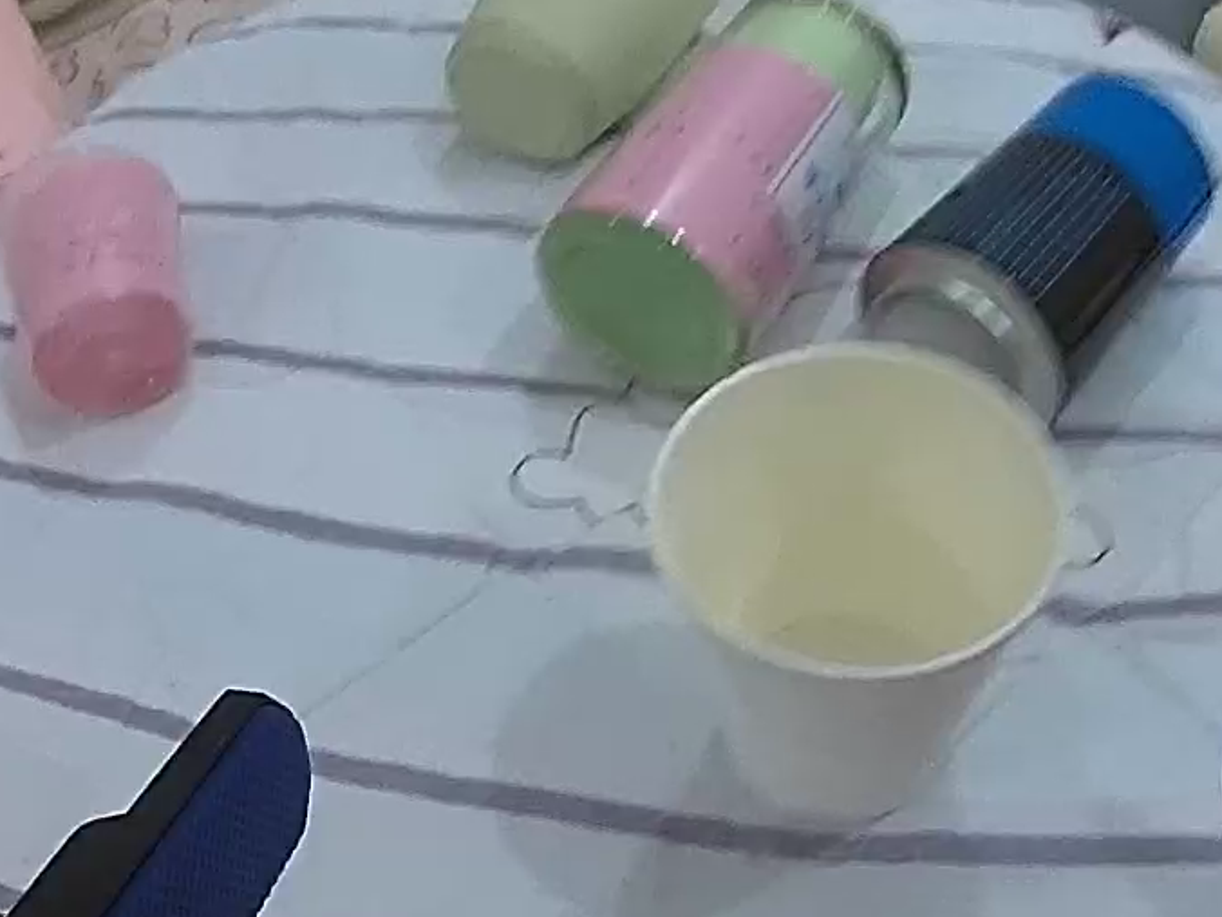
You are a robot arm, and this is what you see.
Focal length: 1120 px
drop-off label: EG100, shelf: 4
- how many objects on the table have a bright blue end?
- One object has a bright blue end.
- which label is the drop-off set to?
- The drop-off label is EG100.
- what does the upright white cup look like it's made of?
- It looks like it's made of paper.
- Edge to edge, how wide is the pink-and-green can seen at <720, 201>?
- Close to 6.4 centimeters.
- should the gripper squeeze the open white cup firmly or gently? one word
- Gently
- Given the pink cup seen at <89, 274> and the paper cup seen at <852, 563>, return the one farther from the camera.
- Probably the pink cup.
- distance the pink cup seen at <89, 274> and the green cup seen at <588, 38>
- 18.3 centimeters
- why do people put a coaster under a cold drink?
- It keeps condensation from marking the table.
